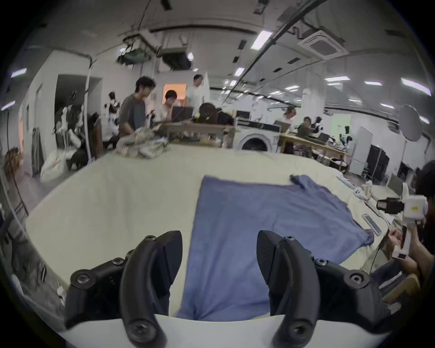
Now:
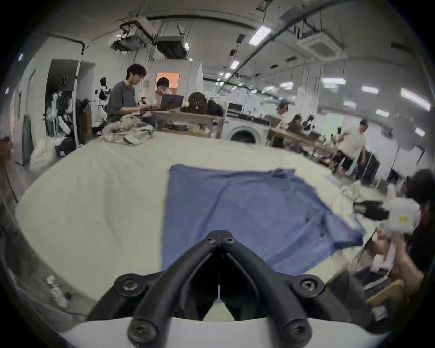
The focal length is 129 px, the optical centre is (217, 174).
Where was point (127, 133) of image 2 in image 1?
[141, 147]
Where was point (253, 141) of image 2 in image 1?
[265, 149]
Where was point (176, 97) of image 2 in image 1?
[186, 109]
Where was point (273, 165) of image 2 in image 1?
[290, 172]
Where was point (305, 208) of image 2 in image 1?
[322, 212]
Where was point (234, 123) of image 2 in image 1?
[245, 131]
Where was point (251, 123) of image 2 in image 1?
[261, 130]
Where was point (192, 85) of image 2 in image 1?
[199, 95]
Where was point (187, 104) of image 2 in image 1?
[197, 115]
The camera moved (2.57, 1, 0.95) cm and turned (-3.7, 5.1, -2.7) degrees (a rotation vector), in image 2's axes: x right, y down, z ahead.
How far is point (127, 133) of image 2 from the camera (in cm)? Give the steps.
In image 1: (141, 147)
Lens distortion: too large to triangulate
Depth by eye ≈ 65.6 cm
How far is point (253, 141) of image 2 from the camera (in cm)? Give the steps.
In image 1: (265, 149)
Lens distortion: small
Corrected for the turn = (265, 149) rotated by (3.7, -5.1, 2.7) degrees = (254, 143)
Parallax in y = 143 - 141 = 2 px, too small to triangulate
Depth by eye ≈ 159.9 cm
